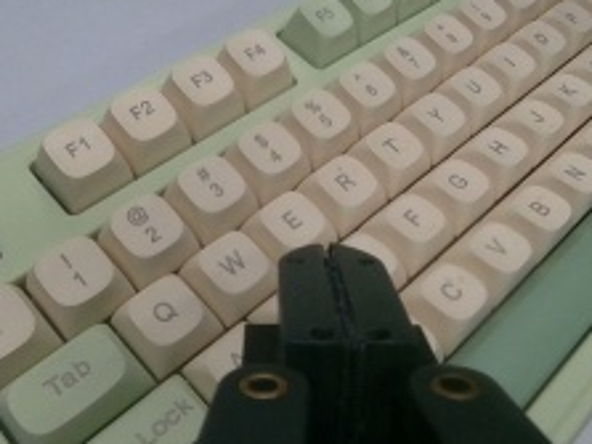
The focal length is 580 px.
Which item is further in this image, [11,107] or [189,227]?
[11,107]

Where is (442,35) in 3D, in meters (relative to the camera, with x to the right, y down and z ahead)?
(0.045, -0.057, 0.184)

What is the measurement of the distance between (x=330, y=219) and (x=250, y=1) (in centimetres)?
13.8

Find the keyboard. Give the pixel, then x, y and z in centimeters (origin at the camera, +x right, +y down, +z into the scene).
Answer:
[208, 89], at (-2.3, -3.5, 15.4)

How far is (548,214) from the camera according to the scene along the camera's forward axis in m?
0.150

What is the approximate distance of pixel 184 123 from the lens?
0.504ft

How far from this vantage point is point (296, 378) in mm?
68

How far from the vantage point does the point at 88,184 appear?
0.444 ft

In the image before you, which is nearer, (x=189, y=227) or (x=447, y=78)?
(x=189, y=227)

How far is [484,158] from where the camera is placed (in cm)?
16.0

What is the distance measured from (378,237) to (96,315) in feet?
0.221

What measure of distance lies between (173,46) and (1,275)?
12.7cm

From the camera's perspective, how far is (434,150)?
16.3 cm

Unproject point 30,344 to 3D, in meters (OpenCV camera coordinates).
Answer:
(-0.053, 0.024, 0.111)

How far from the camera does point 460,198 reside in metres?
0.149

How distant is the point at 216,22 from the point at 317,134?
106mm

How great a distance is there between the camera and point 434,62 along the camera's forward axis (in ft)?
0.581

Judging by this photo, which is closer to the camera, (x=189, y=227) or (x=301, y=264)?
(x=301, y=264)
